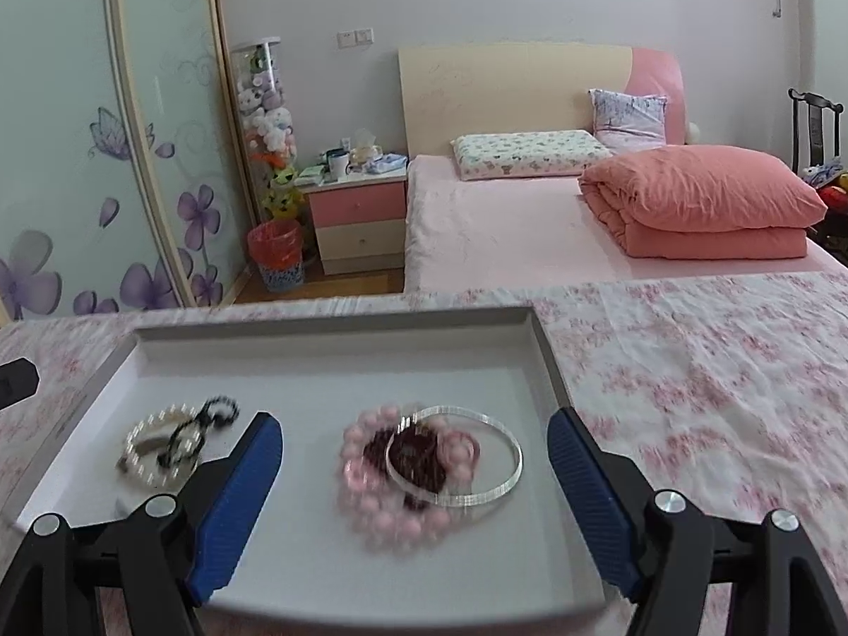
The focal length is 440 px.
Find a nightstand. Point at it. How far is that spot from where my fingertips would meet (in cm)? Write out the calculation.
Where the fingertips would meet: pixel (419, 422), depth: about 12.9 cm
Nightstand: pixel (359, 214), depth: about 192.4 cm
Ahead = object depth - fingertip depth = 192.4 - 12.9 = 179.5 cm
Right of the fingertips: about -25.5 cm
Down from the fingertips: about -43.0 cm
Distance = sqrt(ahead^2 + right^2 + down^2) = sqrt(179.5^2 + (-25.5)^2 + (-43.0)^2) = 186.3 cm
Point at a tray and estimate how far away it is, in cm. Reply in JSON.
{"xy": [520, 562], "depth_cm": 16.9}
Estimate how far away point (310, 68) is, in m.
1.904
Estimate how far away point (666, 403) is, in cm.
24.1
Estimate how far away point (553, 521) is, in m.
0.185
